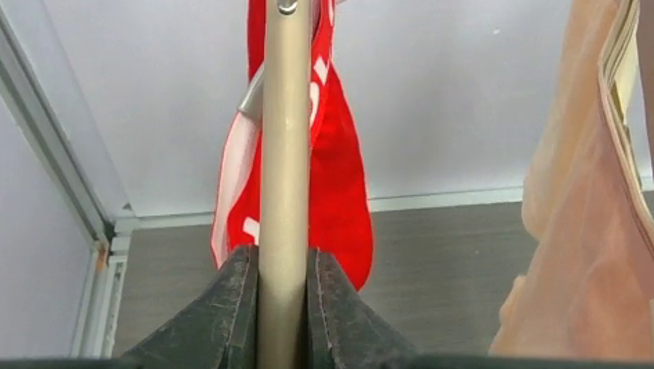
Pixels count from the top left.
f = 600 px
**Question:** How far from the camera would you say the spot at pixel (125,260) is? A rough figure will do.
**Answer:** It's roughly 74 centimetres from the lens.

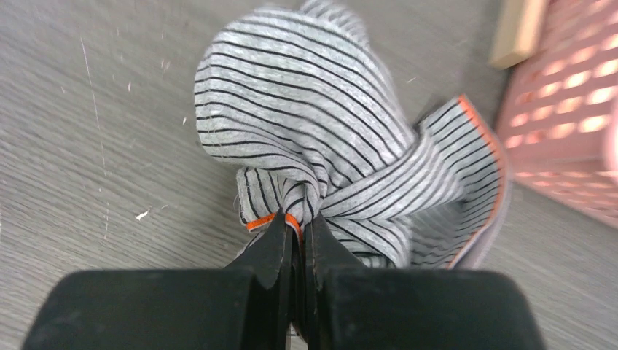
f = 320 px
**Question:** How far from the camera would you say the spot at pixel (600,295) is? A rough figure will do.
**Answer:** It's roughly 23 centimetres from the lens.

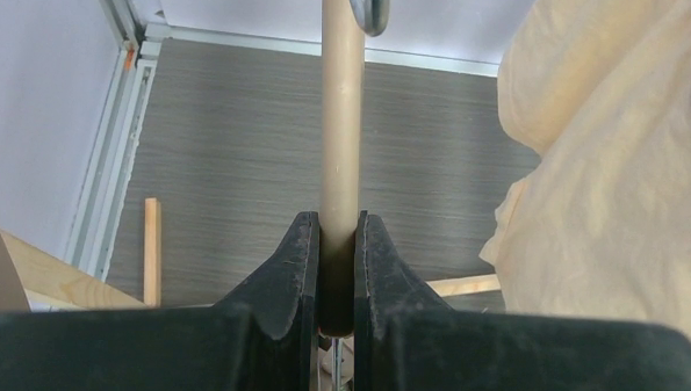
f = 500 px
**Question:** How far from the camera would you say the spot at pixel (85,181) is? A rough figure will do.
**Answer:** It's roughly 62 centimetres from the lens.

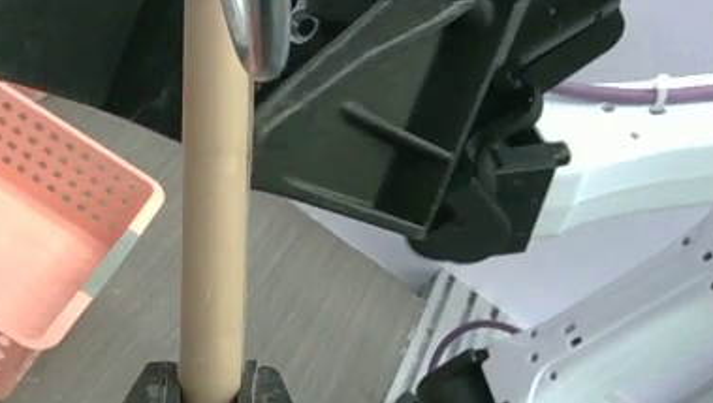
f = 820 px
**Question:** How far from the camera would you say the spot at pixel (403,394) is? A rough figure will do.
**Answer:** It's roughly 75 centimetres from the lens.

